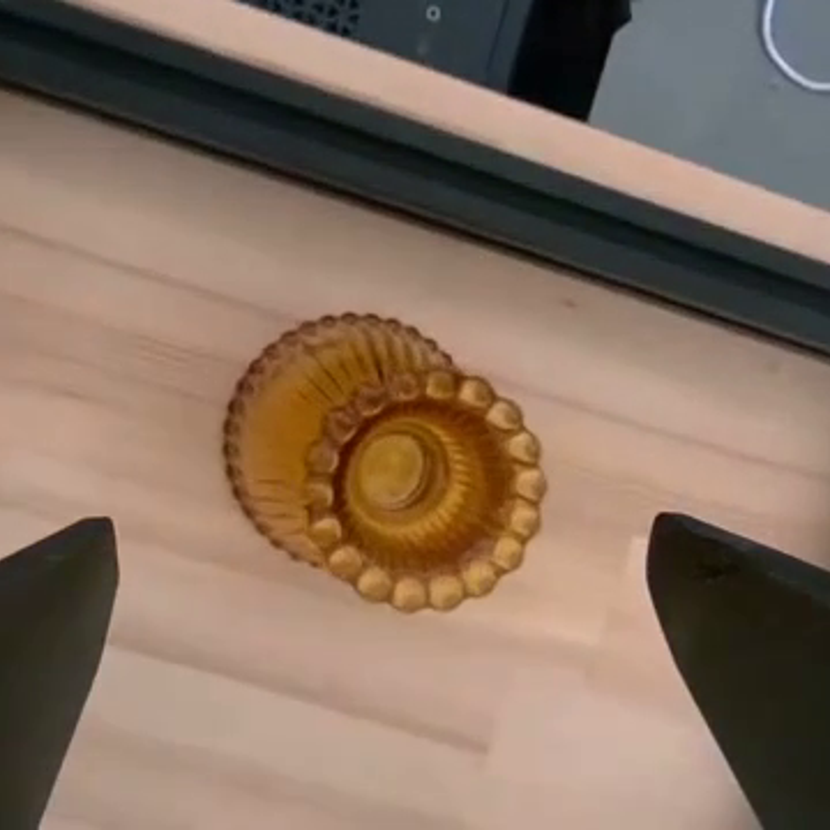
Question: how far ahead along the gripper direction is the gold candlestick at (381, 450)
No need to be exact.
Answer: 0.02 metres.

Question: What's the fingertip-to-target distance if the target is the black frame rail at (42, 47)?
Options: 0.08 metres | 0.15 metres
Answer: 0.15 metres

